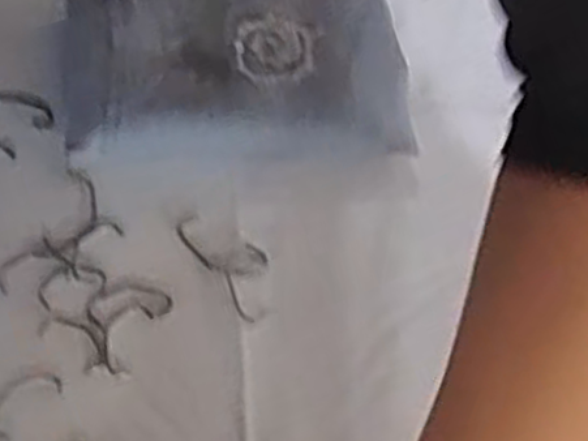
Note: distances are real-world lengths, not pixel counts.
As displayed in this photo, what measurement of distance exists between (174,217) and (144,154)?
0.109ft

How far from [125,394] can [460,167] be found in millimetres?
189

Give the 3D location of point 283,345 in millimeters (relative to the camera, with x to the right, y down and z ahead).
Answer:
(-5, 53, 428)

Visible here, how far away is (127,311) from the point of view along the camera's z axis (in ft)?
1.402

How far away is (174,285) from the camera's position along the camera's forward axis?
1.432 feet

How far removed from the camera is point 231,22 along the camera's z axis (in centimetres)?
47.7

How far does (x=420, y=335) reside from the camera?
0.426 m

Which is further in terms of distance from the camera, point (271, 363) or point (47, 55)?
point (47, 55)

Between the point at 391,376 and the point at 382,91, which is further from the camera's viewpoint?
the point at 382,91

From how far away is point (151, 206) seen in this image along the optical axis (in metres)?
0.452

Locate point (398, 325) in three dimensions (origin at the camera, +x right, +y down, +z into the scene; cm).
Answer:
(4.4, 4.5, 43.1)

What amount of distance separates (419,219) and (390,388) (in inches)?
3.42

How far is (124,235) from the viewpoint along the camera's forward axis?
0.445 metres

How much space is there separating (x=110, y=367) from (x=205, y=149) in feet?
0.363

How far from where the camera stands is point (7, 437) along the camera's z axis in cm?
39.5

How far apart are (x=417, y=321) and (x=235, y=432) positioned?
0.091 m

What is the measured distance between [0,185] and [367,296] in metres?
0.177

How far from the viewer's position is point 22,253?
0.437 meters

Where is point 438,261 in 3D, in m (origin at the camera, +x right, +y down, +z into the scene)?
(0.064, 0.018, 0.449)

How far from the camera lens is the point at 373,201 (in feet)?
1.550
